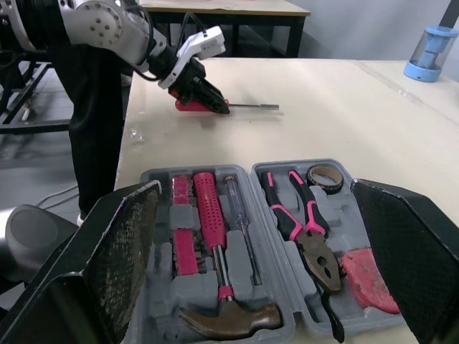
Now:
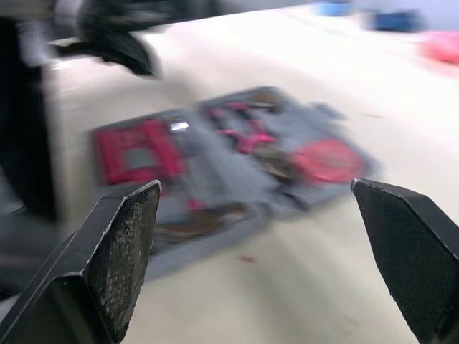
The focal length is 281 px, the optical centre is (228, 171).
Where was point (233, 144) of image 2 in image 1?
[277, 224]
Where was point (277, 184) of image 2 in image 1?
[315, 291]
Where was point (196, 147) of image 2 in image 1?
[241, 218]
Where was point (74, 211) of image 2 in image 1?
hidden
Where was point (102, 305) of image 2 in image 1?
on the gripper
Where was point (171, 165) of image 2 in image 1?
[212, 234]
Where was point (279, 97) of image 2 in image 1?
[338, 175]
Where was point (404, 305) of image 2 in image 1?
on the gripper
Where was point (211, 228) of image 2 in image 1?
[234, 327]
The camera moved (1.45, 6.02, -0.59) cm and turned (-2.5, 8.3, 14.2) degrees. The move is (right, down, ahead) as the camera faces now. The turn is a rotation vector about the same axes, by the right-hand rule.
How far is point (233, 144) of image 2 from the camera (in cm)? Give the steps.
Match in image 1: (277, 224)
Lens distortion: small
Corrected for the turn = (277, 224) rotated by (2.5, -8.3, -14.2) degrees = (246, 202)
Disparity in y = 202 - 144 = 58 px
Pixels from centre = 202 - 171 = 31 px
Depth = (focal length × move down - pixels from centre × move ahead) / disparity = (281 × 6.02 - 31 × (-0.59)) / 58 = (1691.62 - (-18.29)) / 58 = 1709.91 / 58 = 29.5 cm
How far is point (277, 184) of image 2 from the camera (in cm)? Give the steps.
Match in image 1: (315, 291)
Lens distortion: small
Corrected for the turn = (315, 291) rotated by (2.5, -8.3, -14.2) degrees = (295, 254)
Disparity in y = 254 - 184 = 70 px
Pixels from centre = 254 - 171 = 83 px
Depth = (focal length × move down - pixels from centre × move ahead) / disparity = (281 × 6.02 - 83 × (-0.59)) / 70 = (1691.62 - (-48.97)) / 70 = 1740.59 / 70 = 24.9 cm
